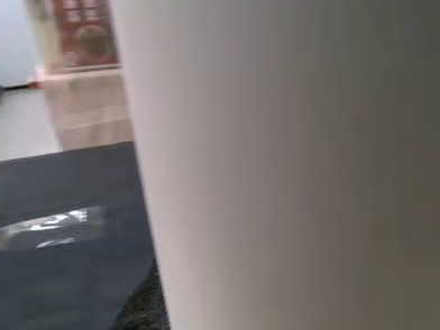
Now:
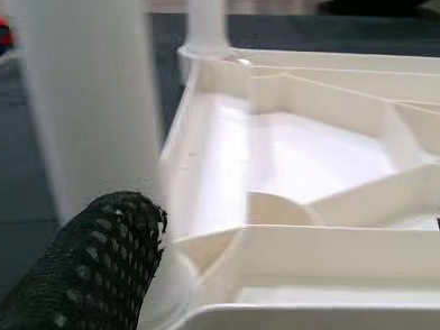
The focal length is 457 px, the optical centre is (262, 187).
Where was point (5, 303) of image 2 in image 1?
on the gripper
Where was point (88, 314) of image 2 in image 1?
on the gripper
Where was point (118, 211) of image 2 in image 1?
on the gripper
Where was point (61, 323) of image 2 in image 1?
on the gripper
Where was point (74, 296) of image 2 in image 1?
on the gripper
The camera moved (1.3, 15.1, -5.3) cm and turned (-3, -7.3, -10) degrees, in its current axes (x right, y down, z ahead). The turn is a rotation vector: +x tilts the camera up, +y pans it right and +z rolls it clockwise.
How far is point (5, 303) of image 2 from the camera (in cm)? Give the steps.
Match in image 1: it moves with the camera, so can't triangulate
Estimated depth ≈ 6.2 cm
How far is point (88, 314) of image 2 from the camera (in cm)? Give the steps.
Match in image 1: it moves with the camera, so can't triangulate
Estimated depth ≈ 6.5 cm
